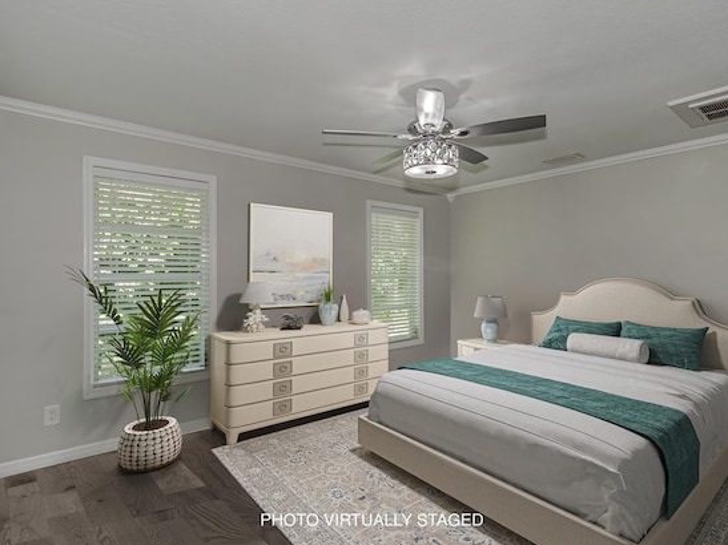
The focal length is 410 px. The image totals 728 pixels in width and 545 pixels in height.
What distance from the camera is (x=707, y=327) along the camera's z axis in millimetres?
3397

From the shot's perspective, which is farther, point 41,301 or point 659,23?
point 41,301

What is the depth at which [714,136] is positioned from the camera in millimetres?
3465

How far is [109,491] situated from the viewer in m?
2.71

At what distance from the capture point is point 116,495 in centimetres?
266

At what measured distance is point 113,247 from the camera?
3.31 meters

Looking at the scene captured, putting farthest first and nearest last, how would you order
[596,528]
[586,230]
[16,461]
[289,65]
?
[586,230]
[16,461]
[289,65]
[596,528]

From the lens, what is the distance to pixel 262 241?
412 centimetres

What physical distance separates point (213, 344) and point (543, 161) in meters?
3.80

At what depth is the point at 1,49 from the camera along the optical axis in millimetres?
2275

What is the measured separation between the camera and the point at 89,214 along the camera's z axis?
323cm

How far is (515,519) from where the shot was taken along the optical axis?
2094 mm

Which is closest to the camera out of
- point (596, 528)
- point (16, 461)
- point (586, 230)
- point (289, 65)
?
point (596, 528)

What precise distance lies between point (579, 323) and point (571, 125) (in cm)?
193

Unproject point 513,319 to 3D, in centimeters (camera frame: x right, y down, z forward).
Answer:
(188, 59, 509)

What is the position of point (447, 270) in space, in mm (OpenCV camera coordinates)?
(1216, -31, 5857)

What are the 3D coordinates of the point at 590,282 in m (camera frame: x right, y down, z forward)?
(2.47, 0.11, 4.38)

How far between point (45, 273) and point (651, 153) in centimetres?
534

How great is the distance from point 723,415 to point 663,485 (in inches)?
50.8

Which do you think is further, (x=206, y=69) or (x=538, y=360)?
(x=538, y=360)

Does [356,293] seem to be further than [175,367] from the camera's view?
Yes

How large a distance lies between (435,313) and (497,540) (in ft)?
11.9

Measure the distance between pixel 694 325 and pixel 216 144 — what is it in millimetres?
4613
